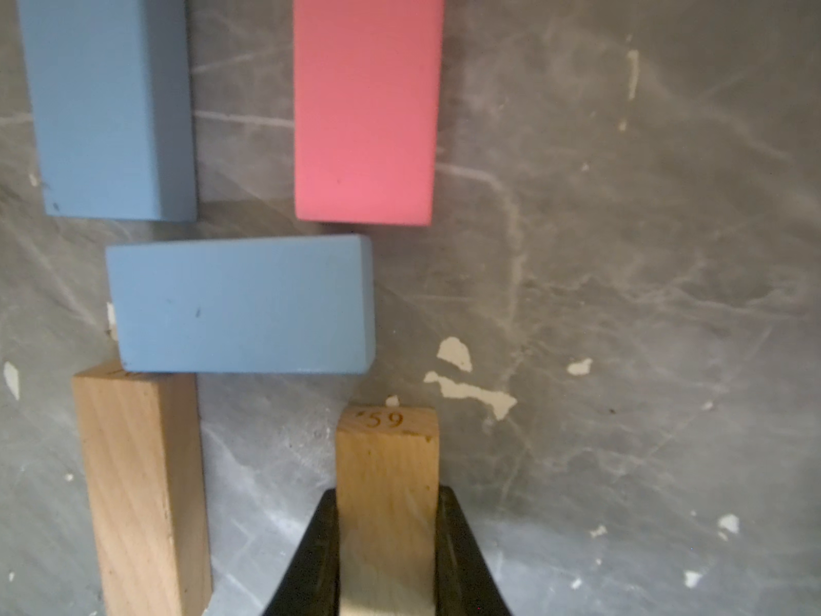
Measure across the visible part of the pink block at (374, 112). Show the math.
Actual size ≈ 2.8 cm
Endpoints: (294, 112), (437, 112)
Size in pixels = 437 - 294 = 143 px
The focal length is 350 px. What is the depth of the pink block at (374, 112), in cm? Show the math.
Distance = focal length × actual size / size in pixels = 350 × 2.8 / 143 = 6.9 cm
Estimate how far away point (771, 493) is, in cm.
8.4
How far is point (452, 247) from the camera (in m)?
0.082
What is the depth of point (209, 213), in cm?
8.6
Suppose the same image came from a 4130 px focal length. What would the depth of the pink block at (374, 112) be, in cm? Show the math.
Distance = focal length × actual size / size in pixels = 4130 × 2.8 / 143 = 80.9 cm
